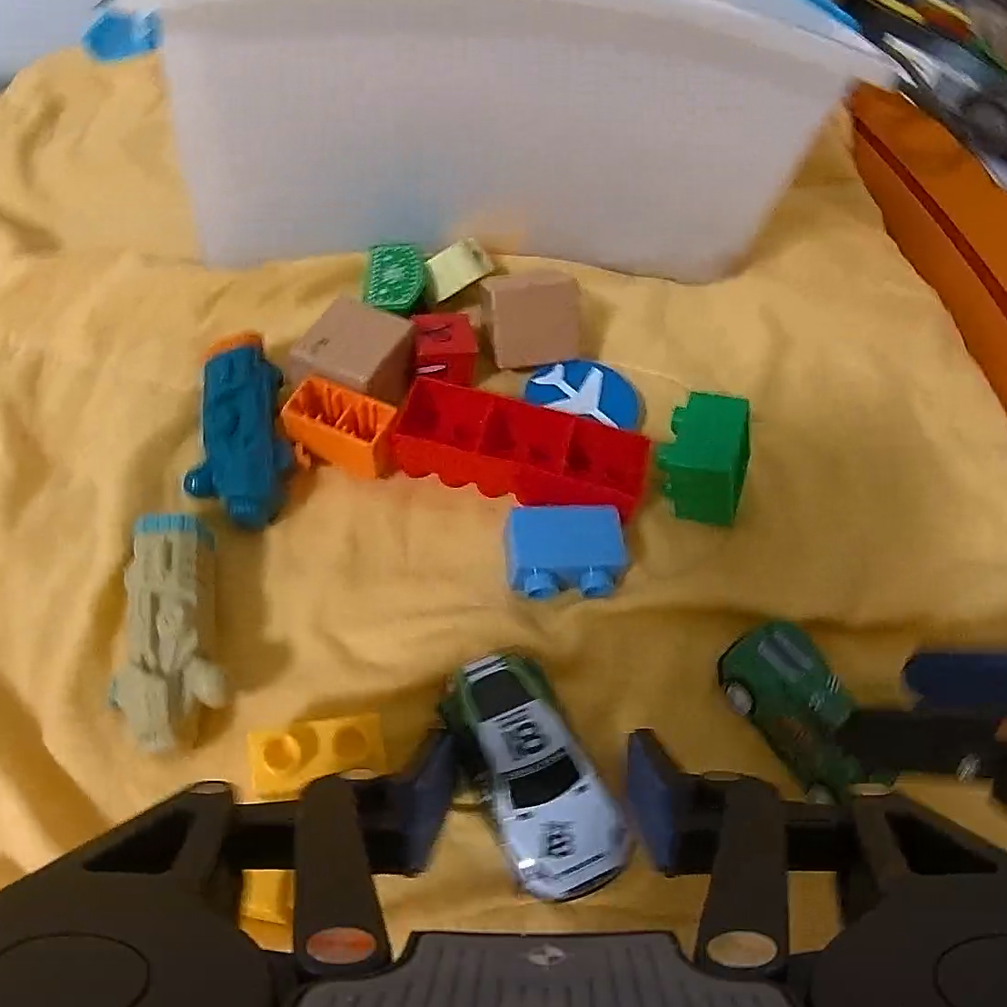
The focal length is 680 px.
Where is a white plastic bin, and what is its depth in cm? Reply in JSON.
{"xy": [495, 129], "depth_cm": 18.5}
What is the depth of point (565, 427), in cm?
19.1
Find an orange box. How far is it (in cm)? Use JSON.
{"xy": [986, 284], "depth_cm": 28.8}
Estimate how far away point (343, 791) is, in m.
0.095
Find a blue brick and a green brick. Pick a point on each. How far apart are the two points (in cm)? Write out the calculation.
Blue brick: at (563, 547), depth: about 17.9 cm
Green brick: at (709, 456), depth: about 18.7 cm
Offset in the image plane: about 5.0 cm
Depth offset = 18.7 - 17.9 = 0.8 cm
Total distance = sqrt(offset in the image plane^2 + depth offset^2) = sqrt(5.0^2 + 0.8^2) = 5.1 cm
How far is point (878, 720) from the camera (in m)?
0.149
